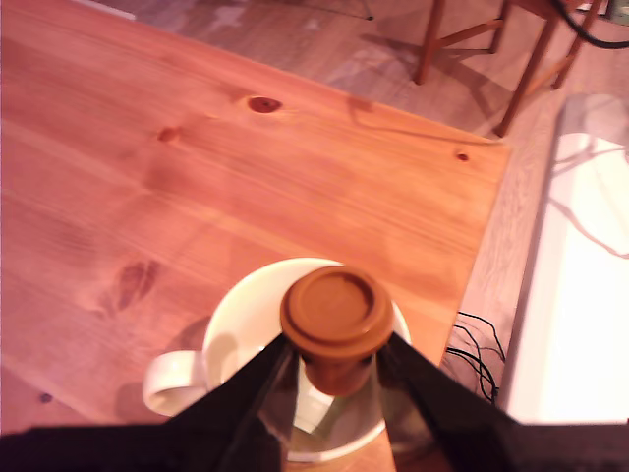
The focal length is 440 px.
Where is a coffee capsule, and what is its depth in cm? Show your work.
Position in the image: (335, 330)
Edges: (299, 351), (390, 301)
Size in the image = √((390 - 299)² + (351 - 301)²) = 104 px
Physical size ≈ 2.6 cm
Distance = focal length · physical size / size in the image = 440 · 2.6 / 104 = 11.0 cm
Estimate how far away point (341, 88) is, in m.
1.553
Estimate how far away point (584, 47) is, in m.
1.778
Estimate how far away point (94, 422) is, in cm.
22.9
